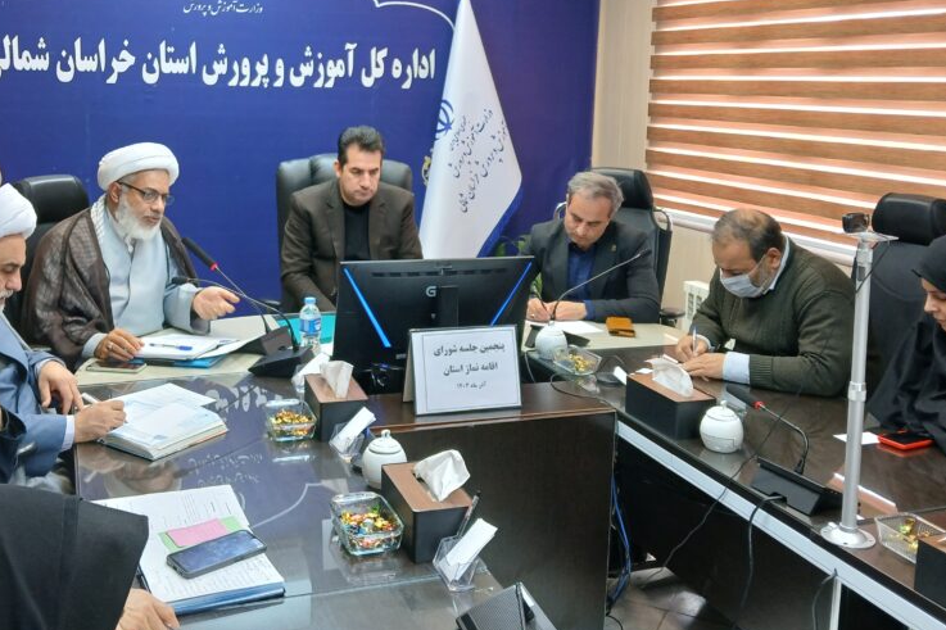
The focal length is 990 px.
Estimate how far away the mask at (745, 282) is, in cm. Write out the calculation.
Edge pixels: (720, 283), (769, 288)
Actual size ≈ 15.1 cm
Apparent size = √((769 − 720)² + (288 − 283)²) = 49 px
Distance from the camera = focal length × actual size ÷ apparent size = 990 × 15.1 ÷ 49 = 305.1 cm
